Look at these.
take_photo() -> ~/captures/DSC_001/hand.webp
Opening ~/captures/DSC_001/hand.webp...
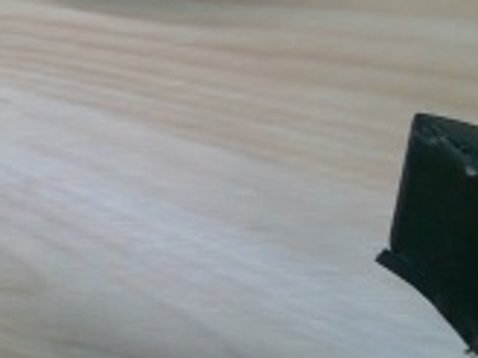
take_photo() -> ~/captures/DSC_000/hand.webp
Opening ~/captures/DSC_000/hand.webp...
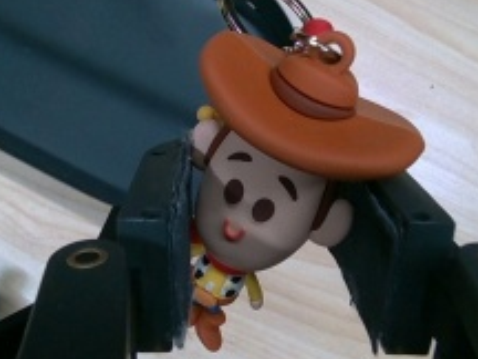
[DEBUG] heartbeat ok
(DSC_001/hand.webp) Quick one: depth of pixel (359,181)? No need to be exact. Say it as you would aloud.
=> sixteen centimetres
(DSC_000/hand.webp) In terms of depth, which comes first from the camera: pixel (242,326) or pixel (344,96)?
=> pixel (344,96)
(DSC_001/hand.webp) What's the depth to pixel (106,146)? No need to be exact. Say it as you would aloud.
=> fifteen centimetres
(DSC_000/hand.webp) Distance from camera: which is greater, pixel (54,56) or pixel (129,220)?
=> pixel (54,56)
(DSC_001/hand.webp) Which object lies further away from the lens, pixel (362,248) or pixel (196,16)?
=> pixel (196,16)
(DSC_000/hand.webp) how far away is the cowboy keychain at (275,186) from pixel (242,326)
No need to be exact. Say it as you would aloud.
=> twenty-one centimetres
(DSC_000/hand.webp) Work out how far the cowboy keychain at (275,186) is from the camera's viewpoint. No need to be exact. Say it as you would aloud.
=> nine centimetres
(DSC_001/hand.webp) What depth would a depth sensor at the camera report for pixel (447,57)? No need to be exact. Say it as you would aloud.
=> eighteen centimetres
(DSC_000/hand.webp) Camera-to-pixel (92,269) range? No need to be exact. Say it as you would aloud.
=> seven centimetres
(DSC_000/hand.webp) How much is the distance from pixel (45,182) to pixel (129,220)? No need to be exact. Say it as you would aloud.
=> twenty-three centimetres
